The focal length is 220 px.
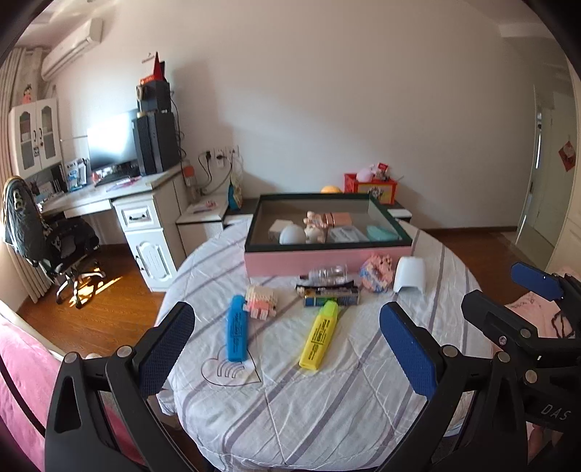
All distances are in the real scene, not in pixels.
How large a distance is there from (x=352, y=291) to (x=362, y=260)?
6.7cm

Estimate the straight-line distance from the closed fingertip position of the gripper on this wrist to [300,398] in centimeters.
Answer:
13.8

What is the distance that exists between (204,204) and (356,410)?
137.8cm

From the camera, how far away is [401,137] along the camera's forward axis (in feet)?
4.542

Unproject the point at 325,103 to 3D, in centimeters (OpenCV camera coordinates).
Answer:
(26.6, -89.7, 127.5)

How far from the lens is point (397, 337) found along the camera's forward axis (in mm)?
86

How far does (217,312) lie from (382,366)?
0.226 meters

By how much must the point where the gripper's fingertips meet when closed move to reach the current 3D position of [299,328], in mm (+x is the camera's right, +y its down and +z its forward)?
(19, 78, 137)

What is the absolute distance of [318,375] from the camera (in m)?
0.206

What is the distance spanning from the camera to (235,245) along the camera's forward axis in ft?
1.448

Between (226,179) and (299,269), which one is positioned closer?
(299,269)

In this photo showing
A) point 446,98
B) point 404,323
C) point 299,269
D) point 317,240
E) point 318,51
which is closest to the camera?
point 404,323

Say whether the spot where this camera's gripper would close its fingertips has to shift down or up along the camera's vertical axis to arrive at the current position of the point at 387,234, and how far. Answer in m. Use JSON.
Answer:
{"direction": "up", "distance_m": 0.043}

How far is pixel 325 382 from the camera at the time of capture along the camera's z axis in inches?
7.78

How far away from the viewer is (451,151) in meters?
1.416

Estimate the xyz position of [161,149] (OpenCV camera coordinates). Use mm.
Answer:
(-718, -518, 1085)

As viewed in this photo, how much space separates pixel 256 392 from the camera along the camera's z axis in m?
0.190

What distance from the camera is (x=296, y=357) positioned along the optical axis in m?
0.229

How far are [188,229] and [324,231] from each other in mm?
1056

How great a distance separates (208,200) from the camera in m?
1.412

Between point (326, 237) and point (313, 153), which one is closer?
point (326, 237)

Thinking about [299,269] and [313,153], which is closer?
[299,269]

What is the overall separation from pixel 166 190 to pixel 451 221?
7.818ft

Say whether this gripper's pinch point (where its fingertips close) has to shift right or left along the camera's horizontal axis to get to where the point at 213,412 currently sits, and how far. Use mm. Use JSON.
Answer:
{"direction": "left", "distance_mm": 72}

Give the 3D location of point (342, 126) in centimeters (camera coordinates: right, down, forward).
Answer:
(39.2, -76.5, 135.4)

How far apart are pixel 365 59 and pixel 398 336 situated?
5.641 ft

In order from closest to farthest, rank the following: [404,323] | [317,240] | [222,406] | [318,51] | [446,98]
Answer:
[404,323] < [222,406] < [317,240] < [318,51] < [446,98]
